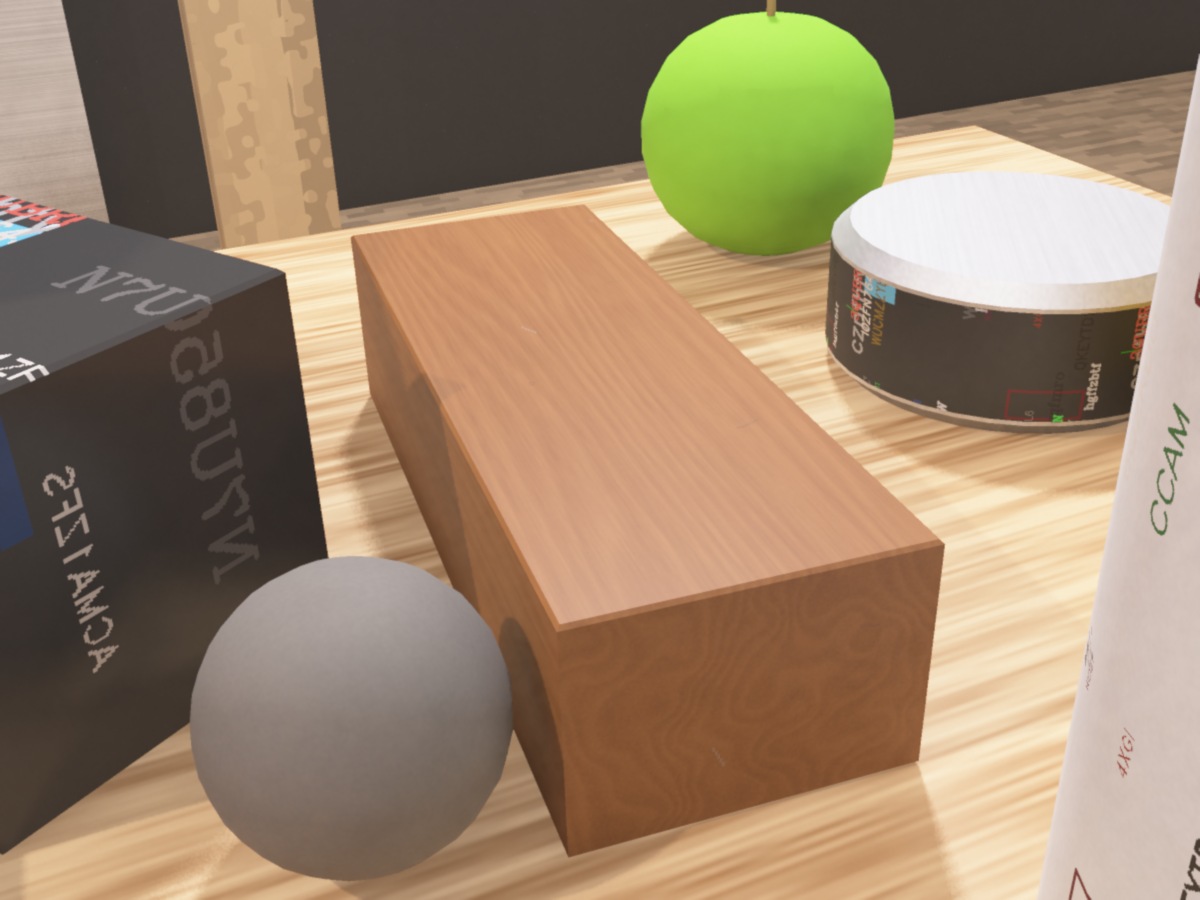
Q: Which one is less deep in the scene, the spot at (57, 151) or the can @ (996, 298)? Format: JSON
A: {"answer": "can @ (996, 298)"}
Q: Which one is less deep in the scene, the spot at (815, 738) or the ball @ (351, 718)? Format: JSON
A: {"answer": "ball @ (351, 718)"}
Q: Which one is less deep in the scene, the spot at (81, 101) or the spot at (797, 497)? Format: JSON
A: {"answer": "spot at (797, 497)"}
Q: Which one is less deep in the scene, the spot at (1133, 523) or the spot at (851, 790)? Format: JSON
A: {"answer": "spot at (1133, 523)"}
